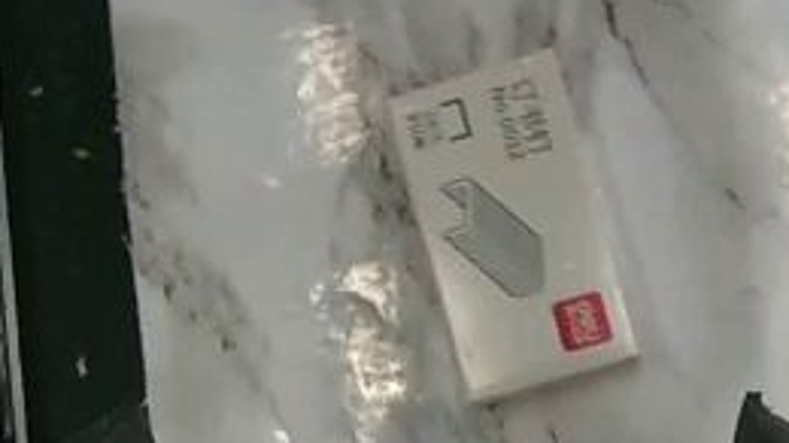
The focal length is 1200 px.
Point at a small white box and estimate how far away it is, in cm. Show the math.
Location: (511, 265)
Edges: (469, 76), (558, 376)
Apparent size = sqrt((558 - 469)**2 + (376 - 76)**2) = 313 px
Actual size ~ 5.3 cm
Depth = focal length * actual size / apparent size = 1200 * 5.3 / 313 = 20.3 cm
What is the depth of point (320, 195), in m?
0.221
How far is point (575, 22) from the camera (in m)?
0.216
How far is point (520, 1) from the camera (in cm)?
21.8
